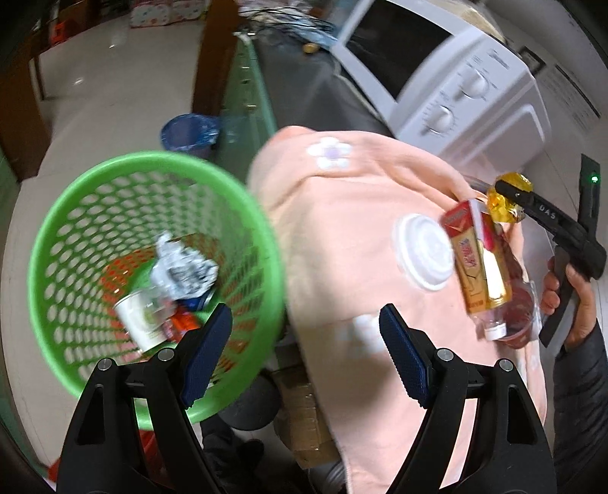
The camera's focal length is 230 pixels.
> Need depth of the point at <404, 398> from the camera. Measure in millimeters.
165 millimeters
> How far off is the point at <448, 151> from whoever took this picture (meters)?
0.255 meters
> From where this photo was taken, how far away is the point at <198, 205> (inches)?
10.1 inches
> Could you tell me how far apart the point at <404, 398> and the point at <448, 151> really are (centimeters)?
29.7 centimeters
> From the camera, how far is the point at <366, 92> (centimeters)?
36.3 centimeters
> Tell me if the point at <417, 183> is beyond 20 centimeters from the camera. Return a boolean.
true
